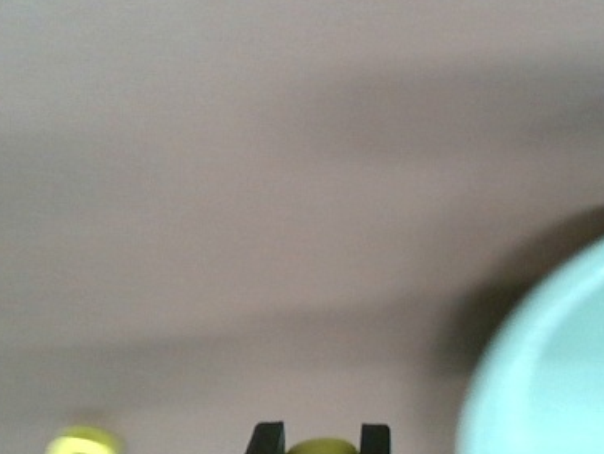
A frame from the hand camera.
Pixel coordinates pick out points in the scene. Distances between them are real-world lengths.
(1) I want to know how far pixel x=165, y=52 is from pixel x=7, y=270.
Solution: 105 mm or so.
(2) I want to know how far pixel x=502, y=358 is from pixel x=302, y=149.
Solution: 108 mm or so.
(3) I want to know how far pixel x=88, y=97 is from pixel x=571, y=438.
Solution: 234 mm or so.
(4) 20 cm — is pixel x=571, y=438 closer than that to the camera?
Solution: No
